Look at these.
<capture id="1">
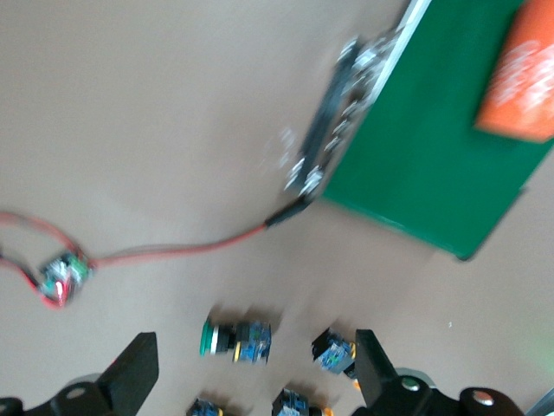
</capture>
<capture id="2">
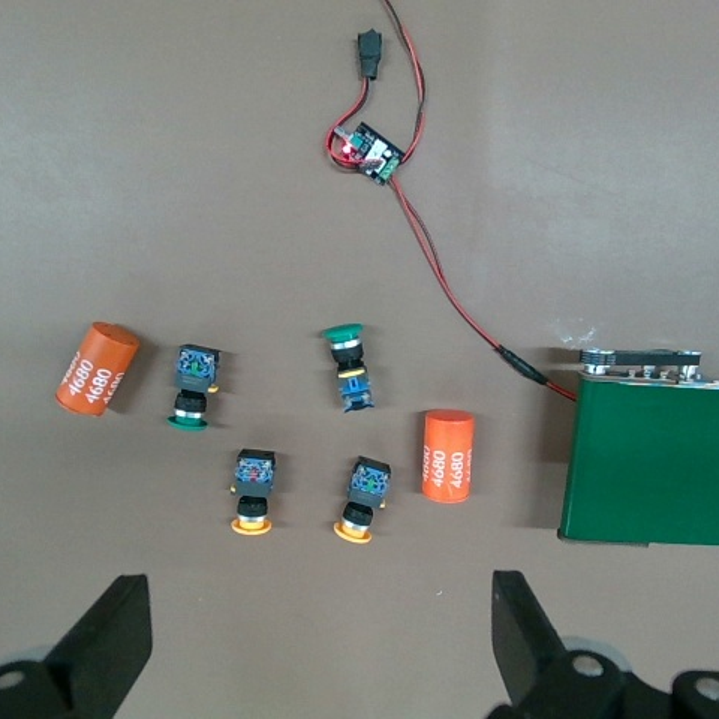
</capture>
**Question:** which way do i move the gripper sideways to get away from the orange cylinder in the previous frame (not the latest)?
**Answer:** left

